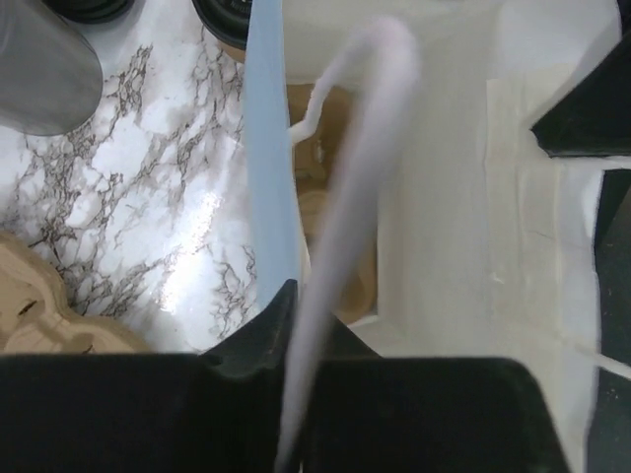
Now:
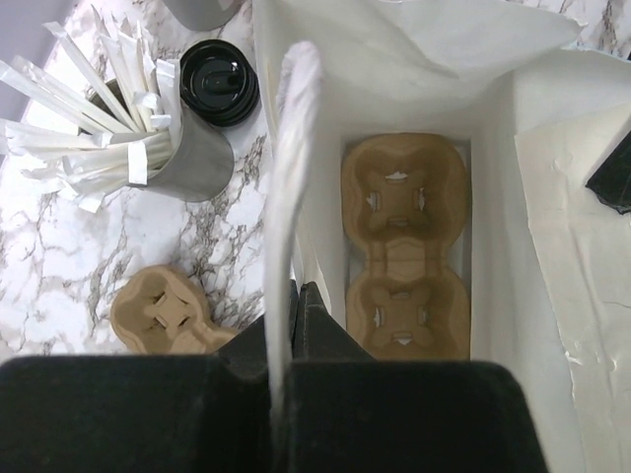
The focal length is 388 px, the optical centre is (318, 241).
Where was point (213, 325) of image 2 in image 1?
[72, 315]
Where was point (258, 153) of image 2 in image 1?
[141, 72]
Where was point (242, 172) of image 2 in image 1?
[115, 98]
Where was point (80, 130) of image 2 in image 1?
out of view
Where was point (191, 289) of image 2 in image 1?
[34, 265]
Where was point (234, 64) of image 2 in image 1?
out of view
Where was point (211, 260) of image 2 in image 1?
[70, 221]
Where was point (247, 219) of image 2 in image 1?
[125, 165]
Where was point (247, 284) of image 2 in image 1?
[126, 255]
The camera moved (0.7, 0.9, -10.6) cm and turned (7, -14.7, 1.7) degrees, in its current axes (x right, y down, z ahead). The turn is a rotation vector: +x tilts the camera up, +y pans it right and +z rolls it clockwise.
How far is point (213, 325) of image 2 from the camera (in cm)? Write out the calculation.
In image 1: (72, 315)
Lens distortion: small
Corrected for the turn = (72, 315) rotated by (-7, 14.7, -1.7) degrees = (192, 359)
Disparity in y = 359 - 325 = 34 px
Pixels from centre = 359 - 241 = 118 px
Depth = (focal length · move down - pixels from centre · move ahead) / disparity = (388 · 0.9 - 118 · (-10.6)) / 34 = (349.2 - (-1250.8)) / 34 = 1600 / 34 = 47.1 cm
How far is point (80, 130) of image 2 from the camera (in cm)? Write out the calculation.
In image 1: out of view, so can't triangulate
Depth ≈ 37.7 cm
